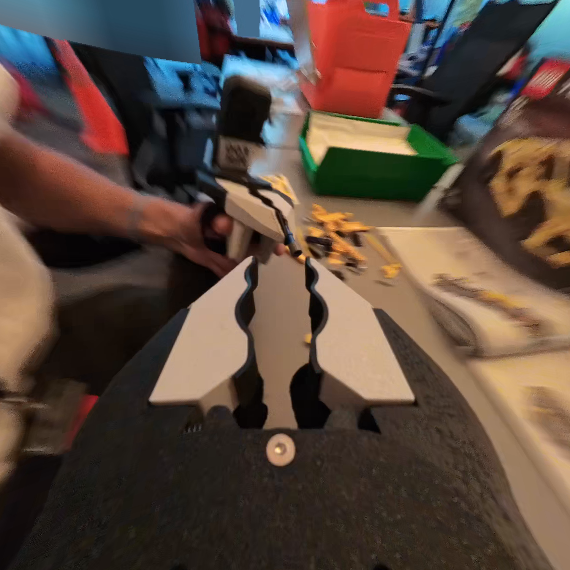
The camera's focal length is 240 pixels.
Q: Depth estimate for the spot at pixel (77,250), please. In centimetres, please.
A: 37.1 cm.
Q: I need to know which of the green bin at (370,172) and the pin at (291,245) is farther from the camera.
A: The green bin.
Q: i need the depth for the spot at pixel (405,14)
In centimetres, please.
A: 325.2 cm.
